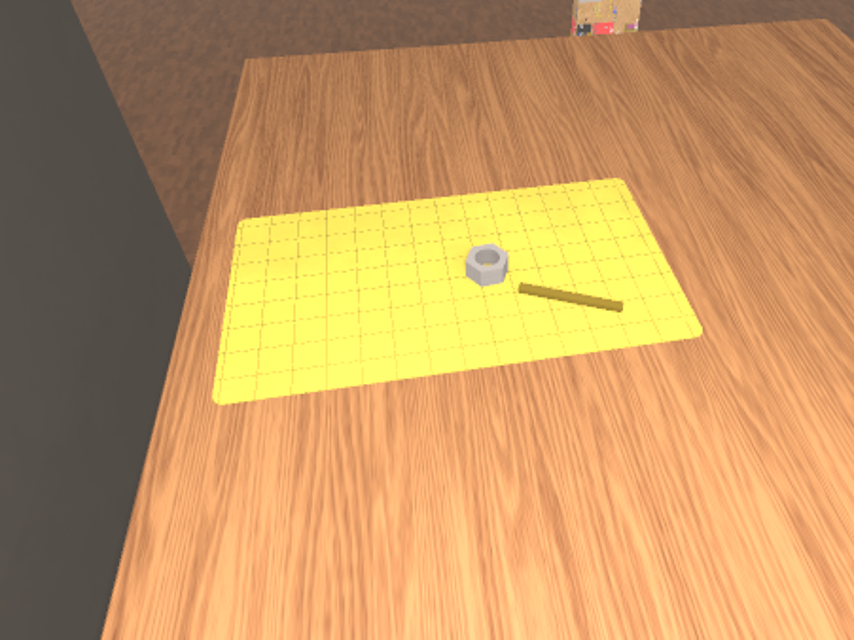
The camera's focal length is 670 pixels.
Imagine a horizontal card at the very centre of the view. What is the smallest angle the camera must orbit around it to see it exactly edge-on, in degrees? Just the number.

47

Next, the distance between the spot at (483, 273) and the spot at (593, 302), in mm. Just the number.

109

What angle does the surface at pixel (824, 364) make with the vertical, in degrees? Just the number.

90

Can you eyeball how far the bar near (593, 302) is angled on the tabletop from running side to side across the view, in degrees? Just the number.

20

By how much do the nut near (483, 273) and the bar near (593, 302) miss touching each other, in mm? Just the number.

18

